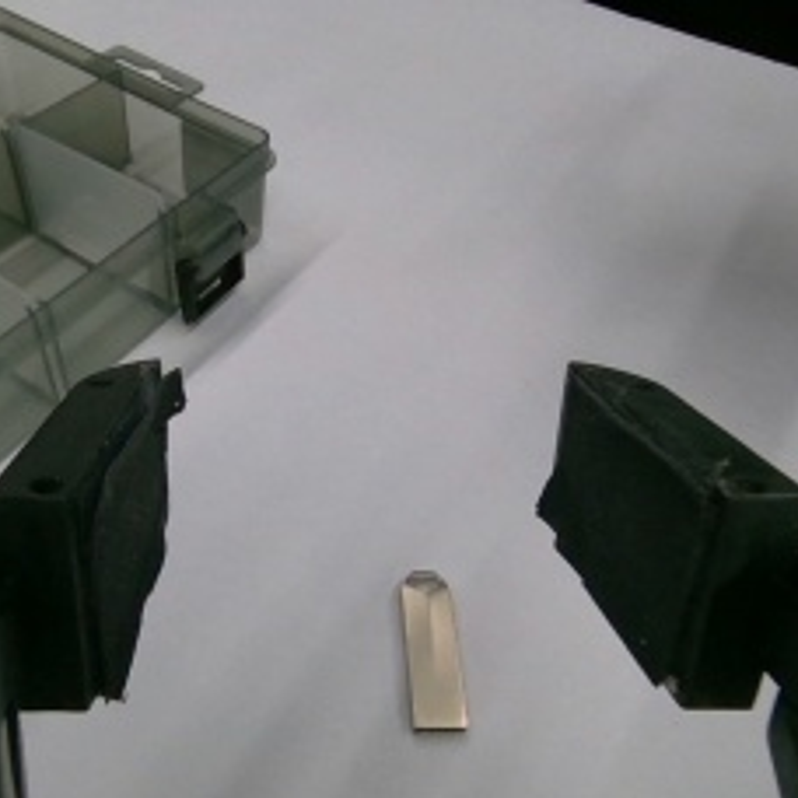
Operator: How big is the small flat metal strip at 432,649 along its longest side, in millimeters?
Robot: Roughly 37 mm
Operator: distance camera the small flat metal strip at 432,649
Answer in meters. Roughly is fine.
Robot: Roughly 0.18 m
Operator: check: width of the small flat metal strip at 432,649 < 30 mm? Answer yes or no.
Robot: Yes
